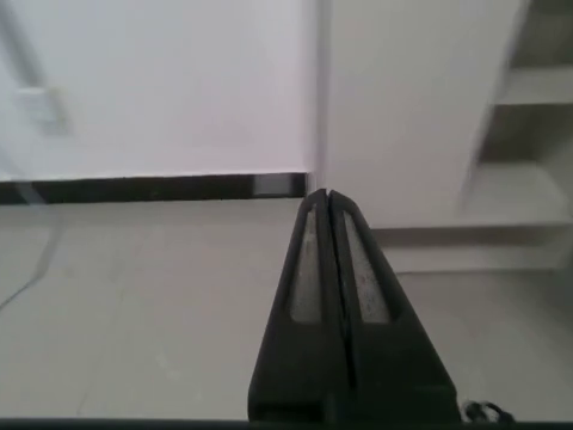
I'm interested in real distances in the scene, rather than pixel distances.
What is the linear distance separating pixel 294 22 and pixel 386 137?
10.56 inches

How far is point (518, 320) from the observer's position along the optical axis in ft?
1.938

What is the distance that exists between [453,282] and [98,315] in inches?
23.00

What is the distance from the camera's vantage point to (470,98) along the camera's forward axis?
477 mm

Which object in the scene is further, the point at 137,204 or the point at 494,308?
the point at 137,204

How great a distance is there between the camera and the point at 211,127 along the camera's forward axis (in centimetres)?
74.7

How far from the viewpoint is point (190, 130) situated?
752mm

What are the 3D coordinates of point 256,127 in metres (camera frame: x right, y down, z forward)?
(-0.058, -0.166, 0.750)

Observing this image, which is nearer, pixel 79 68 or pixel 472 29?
pixel 472 29

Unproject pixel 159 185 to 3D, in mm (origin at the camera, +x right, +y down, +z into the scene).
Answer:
(-262, -60, 813)

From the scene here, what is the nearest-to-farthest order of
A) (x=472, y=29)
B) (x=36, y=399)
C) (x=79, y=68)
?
1. (x=472, y=29)
2. (x=36, y=399)
3. (x=79, y=68)

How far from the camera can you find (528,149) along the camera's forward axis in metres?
0.670

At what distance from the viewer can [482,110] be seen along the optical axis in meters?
0.488

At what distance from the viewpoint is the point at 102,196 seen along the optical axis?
2.705 feet

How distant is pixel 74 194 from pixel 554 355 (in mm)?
901

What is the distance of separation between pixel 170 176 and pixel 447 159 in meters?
0.533

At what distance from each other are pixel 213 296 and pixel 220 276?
41 millimetres

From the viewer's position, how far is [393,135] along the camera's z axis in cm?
50.8

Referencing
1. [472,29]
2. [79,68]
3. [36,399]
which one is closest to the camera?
[472,29]

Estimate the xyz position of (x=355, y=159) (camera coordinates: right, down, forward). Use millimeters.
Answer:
(92, -75, 530)

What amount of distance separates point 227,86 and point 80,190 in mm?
384

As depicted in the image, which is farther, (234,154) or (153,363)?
(234,154)

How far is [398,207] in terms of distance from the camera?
590 mm
